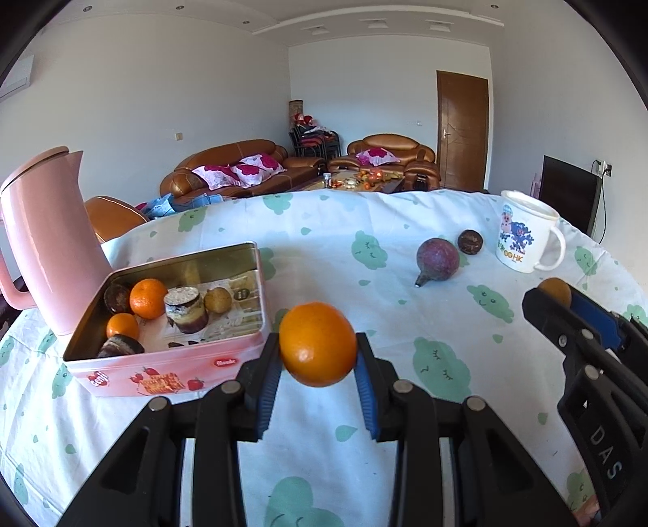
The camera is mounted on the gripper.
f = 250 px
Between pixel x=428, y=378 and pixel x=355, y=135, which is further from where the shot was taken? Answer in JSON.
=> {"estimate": "pixel x=355, y=135"}
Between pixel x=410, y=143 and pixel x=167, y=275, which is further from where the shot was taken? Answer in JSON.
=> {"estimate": "pixel x=410, y=143"}
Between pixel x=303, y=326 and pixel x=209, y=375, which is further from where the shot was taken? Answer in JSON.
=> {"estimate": "pixel x=209, y=375"}
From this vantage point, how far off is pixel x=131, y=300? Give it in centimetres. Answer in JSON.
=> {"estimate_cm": 21.1}
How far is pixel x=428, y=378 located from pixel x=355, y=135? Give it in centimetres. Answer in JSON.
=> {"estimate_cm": 442.9}
